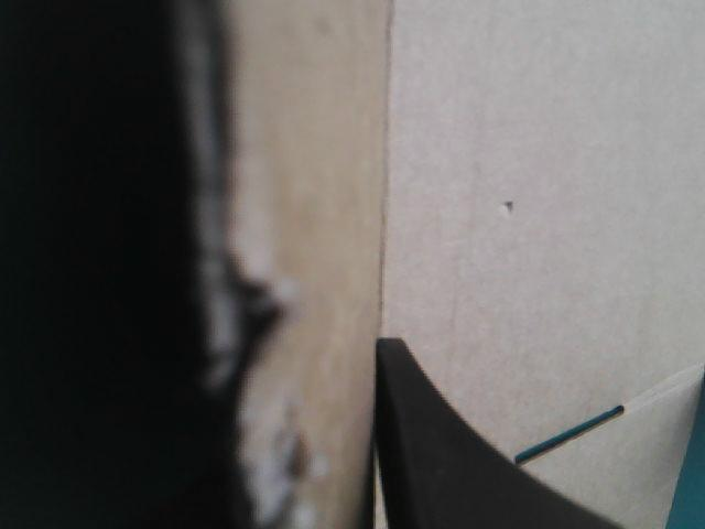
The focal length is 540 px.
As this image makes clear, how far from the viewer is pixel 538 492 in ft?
0.21

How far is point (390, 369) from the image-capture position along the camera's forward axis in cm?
9.9

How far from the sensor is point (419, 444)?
0.250 ft

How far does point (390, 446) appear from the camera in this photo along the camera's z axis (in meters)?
0.09

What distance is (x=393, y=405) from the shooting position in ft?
0.29

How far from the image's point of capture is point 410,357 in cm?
10.6

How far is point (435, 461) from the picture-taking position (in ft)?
0.24
